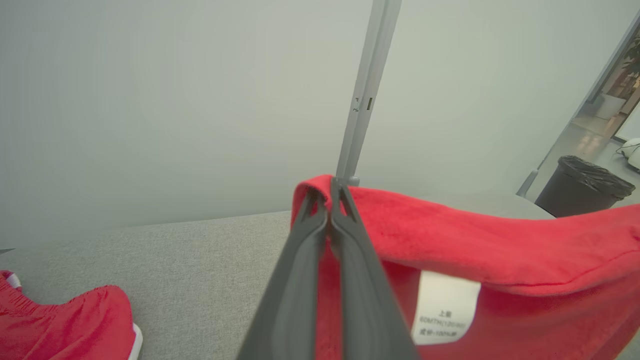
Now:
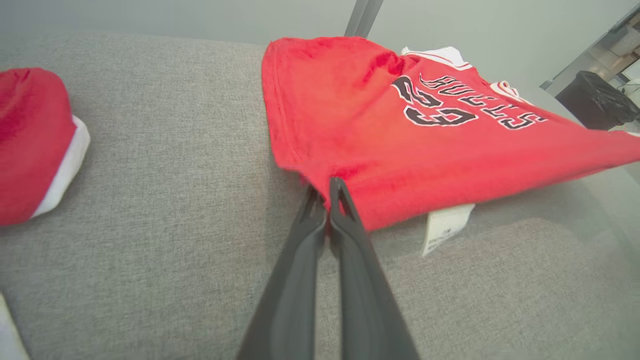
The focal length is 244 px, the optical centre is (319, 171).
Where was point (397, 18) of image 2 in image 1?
[376, 155]
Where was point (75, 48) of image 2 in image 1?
[132, 251]
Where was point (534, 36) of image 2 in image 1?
[500, 143]
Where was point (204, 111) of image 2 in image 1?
[219, 297]
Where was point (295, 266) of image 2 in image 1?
on the gripper
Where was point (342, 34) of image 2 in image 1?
[333, 174]
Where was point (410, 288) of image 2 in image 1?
out of view
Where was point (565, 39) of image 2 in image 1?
[531, 139]
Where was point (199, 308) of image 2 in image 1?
out of view
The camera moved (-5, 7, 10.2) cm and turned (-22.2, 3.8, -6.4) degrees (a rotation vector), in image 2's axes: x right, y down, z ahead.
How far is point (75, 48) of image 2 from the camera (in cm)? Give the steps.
Same point in image 1: (132, 251)
Lens distortion: too large to triangulate
Estimated depth ≈ 22.2 cm
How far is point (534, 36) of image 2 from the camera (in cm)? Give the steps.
Same point in image 1: (500, 143)
Lens distortion: too large to triangulate
Estimated depth ≈ 80.4 cm
